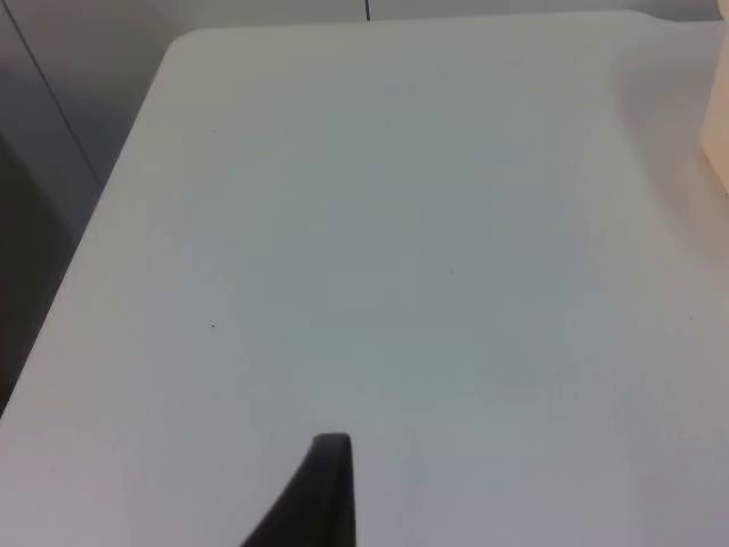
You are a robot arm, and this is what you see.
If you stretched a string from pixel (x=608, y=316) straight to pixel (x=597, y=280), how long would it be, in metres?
I'd say 0.032 m.
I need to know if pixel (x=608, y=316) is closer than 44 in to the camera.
yes
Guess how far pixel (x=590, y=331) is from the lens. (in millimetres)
Pixel (x=590, y=331) sits about 459 mm away.
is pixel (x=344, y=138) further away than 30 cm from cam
yes
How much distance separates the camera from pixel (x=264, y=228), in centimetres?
That's 55.1 cm.
